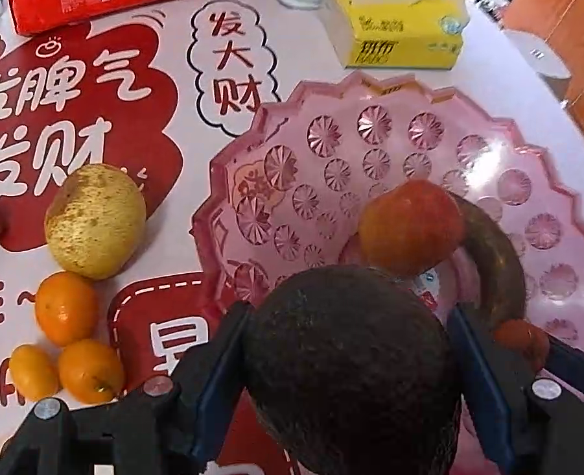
Distance to the yellow tissue box located at (x=401, y=21) exceeds distance to the dark avocado located at (x=352, y=386) by how much? 26.2 cm
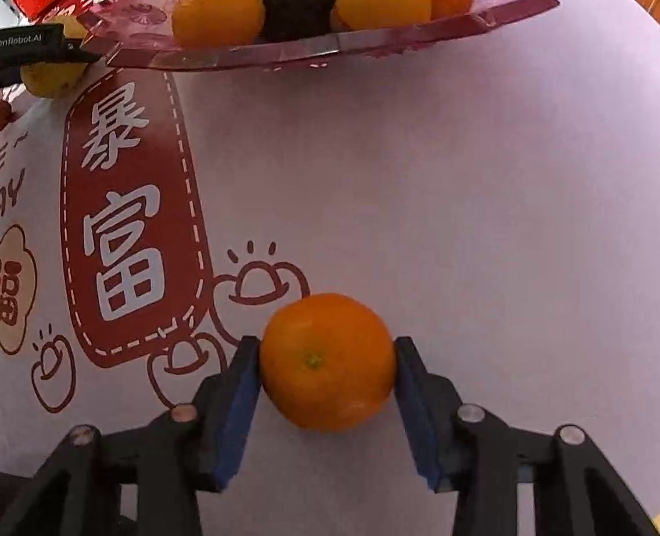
Distance to pixel (x=121, y=136) exceeds distance to the pink fruit tray located at (x=510, y=7) by how much? 9.0 cm
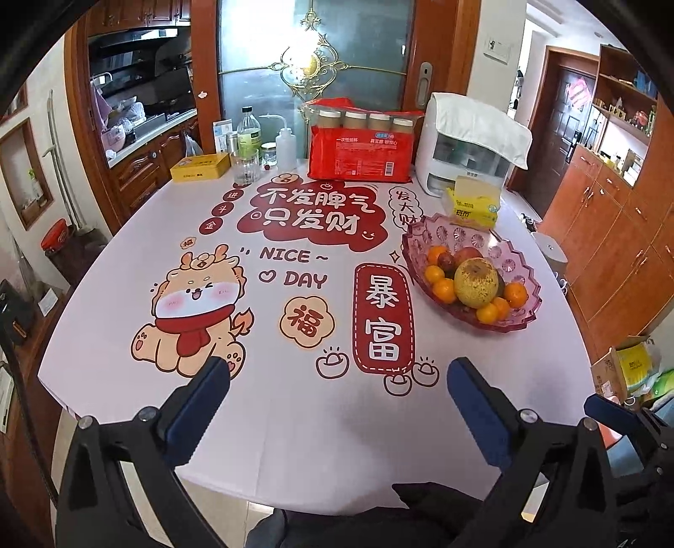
Distance to the flat yellow tin located at (x=200, y=167) exceeds distance to the yellow tissue box located at (x=474, y=206) by how much? 9.6 cm
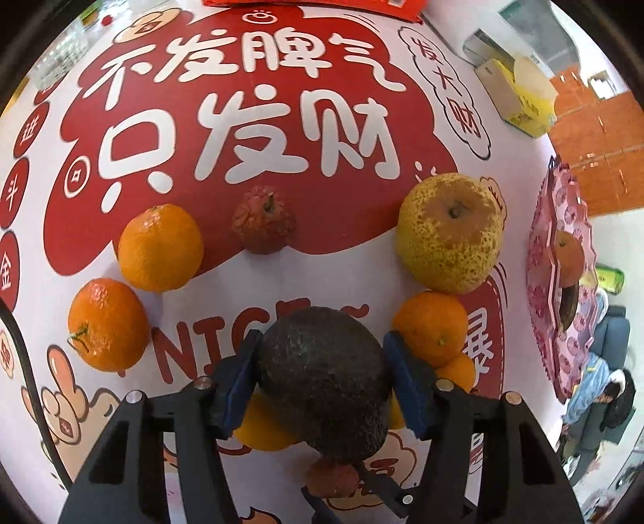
Distance to pixel (x=273, y=68) exceeds distance to the speckled yellow pear located at (x=449, y=234) by how much? 2.7 cm
